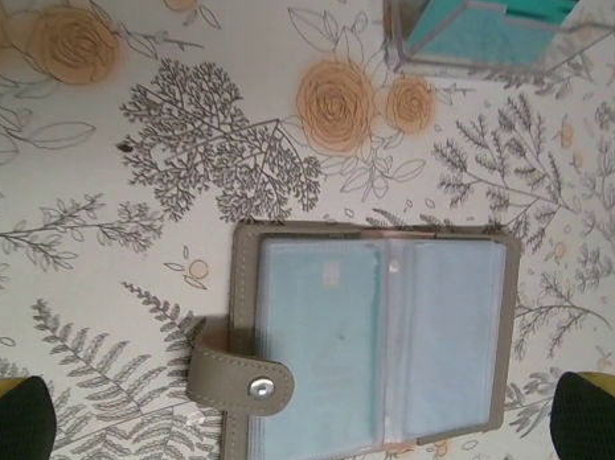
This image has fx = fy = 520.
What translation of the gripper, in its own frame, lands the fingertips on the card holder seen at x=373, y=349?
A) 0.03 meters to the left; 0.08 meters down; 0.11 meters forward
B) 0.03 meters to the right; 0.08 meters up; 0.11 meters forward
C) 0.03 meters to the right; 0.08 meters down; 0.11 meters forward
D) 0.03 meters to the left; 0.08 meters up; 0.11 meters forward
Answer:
C
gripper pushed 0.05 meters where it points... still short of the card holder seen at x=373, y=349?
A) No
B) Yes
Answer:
B
